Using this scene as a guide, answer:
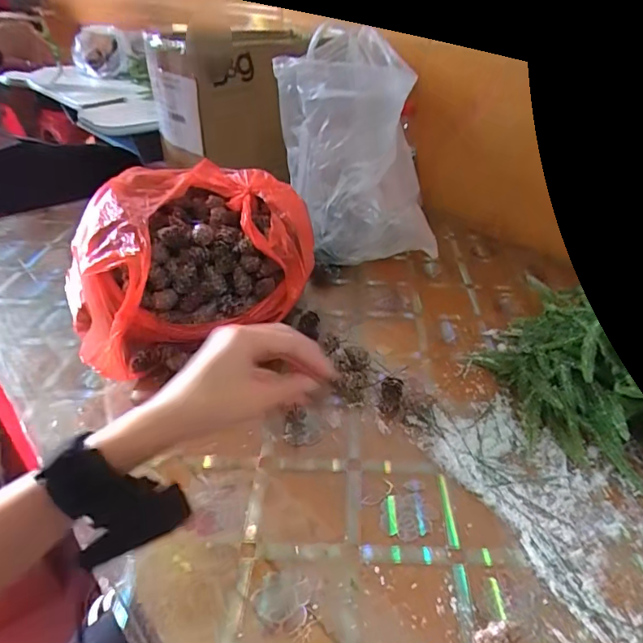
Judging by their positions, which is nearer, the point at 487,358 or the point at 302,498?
the point at 302,498

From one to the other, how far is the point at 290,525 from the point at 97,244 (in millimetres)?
338

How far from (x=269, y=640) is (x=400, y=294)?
1.505 feet

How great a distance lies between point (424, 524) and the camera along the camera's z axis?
1.285ft

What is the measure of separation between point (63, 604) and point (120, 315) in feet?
2.05

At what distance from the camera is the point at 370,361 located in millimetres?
531

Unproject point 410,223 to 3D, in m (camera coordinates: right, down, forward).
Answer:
(0.130, -0.143, 0.682)

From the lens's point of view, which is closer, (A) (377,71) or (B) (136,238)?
(B) (136,238)

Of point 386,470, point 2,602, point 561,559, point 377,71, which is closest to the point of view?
point 561,559

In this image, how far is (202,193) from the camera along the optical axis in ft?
1.93

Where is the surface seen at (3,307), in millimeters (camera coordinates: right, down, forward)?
(-410, -18, 600)

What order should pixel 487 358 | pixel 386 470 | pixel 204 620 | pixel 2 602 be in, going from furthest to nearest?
pixel 2 602
pixel 487 358
pixel 386 470
pixel 204 620

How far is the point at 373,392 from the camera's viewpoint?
50.2 cm

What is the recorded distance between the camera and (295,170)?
704 millimetres

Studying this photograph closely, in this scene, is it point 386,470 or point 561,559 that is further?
point 386,470

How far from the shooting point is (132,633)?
324mm

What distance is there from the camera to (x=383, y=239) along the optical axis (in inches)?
26.93

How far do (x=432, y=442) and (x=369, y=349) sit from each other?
14.6 centimetres

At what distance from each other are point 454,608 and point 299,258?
34.7 cm

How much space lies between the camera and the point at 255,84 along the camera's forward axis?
0.87 m

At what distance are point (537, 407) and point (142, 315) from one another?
1.386ft

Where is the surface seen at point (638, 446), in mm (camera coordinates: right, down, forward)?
(315, 124, 462)

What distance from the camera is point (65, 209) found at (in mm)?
789
